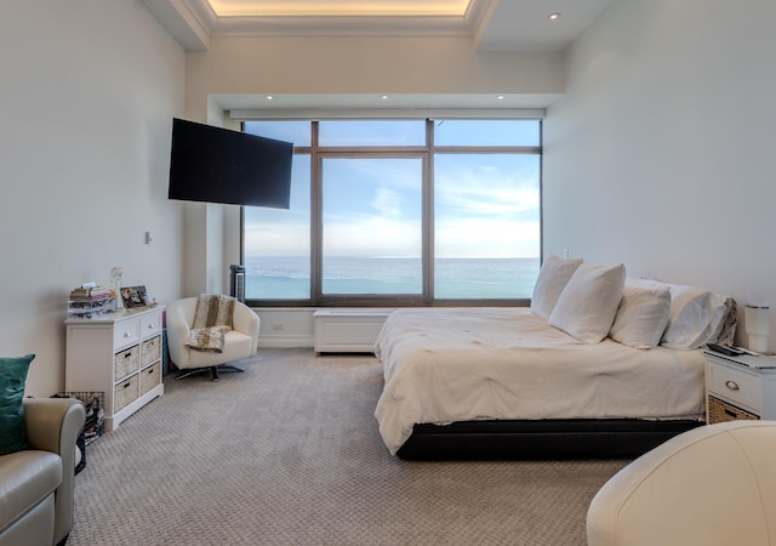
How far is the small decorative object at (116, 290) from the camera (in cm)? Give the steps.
Opposite edges: (116, 266), (116, 309)
Physical span ≈ 36.7 cm
Span in the image = 309 - 266 = 43 px
Focal length ≈ 370 px
Distance from the camera = focal length · physical span / span in the image = 370 · 36.7 / 43 = 315.8 cm
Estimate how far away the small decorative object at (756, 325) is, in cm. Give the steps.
Opposite edges: (757, 303), (757, 352)
Physical span ≈ 28.0 cm
Span in the image = 352 - 303 = 49 px
Distance from the camera = focal length · physical span / span in the image = 370 · 28.0 / 49 = 211.4 cm
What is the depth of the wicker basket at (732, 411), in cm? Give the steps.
Opposite edges: (706, 416), (760, 416)
Physical span ≈ 29.5 cm
Span in the image = 760 - 706 = 54 px
Distance from the camera = focal length · physical span / span in the image = 370 · 29.5 / 54 = 202.1 cm
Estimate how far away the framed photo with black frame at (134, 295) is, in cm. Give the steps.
Opposite edges: (121, 298), (147, 294)
Physical span ≈ 22.7 cm
Span in the image = √((147 - 121)² + (298 - 294)²) = 26 px
Distance from the camera = focal length · physical span / span in the image = 370 · 22.7 / 26 = 323.0 cm
